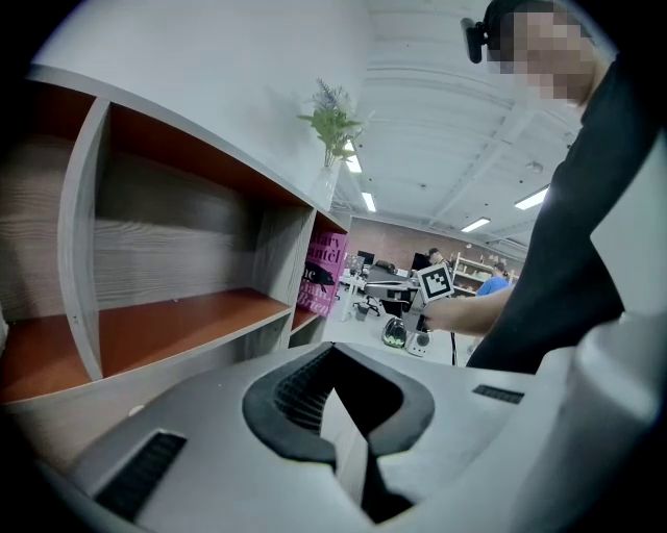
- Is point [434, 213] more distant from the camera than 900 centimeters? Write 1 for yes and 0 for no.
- 0
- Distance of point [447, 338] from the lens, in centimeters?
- 260.7 centimeters.
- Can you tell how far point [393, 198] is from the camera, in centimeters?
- 358.4 centimeters.
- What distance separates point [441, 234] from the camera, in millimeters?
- 4015 millimeters.
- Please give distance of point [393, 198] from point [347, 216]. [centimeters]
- 370.9 centimeters.
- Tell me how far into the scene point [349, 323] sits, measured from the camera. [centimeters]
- 265.2 centimeters.
